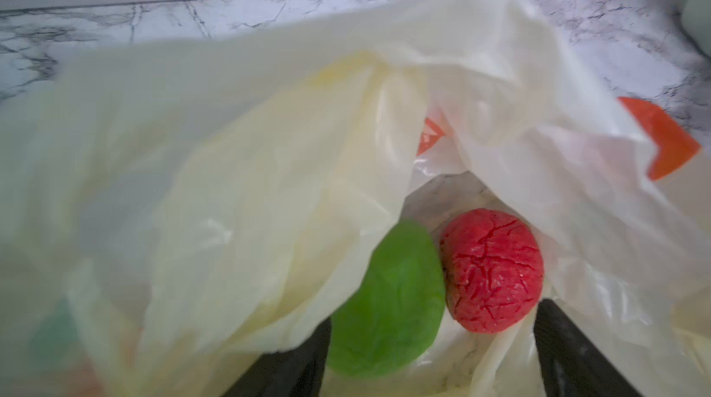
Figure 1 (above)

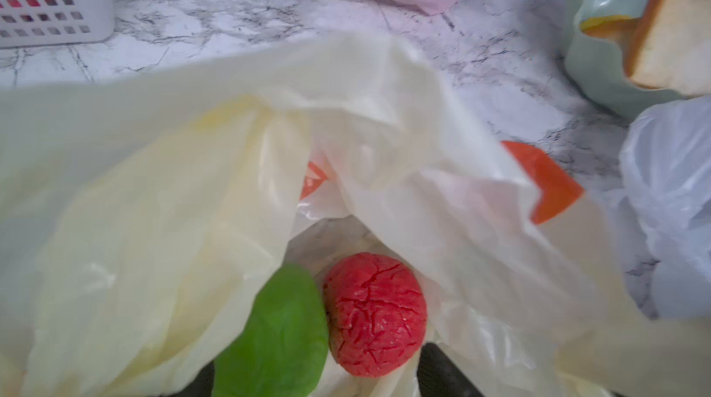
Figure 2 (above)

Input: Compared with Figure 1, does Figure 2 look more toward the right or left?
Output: right
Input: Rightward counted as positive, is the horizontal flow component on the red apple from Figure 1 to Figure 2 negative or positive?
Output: negative
